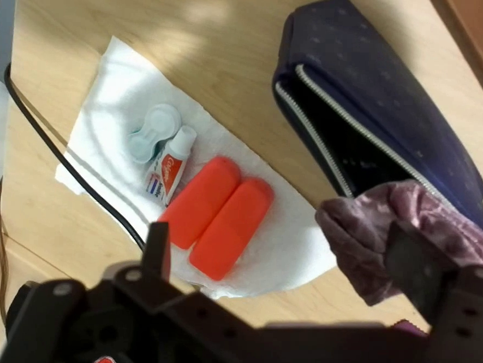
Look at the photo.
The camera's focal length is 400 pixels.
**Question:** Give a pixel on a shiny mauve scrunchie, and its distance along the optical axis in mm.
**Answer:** <367, 241>, 178 mm

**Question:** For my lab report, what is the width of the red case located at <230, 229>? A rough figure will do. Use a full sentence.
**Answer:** In reality, the red case located at <230, 229> is 39 mm wide.

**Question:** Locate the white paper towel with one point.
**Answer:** <290, 262>

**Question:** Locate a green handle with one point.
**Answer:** There isn't a green handle in this view.

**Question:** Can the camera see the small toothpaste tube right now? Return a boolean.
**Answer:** True

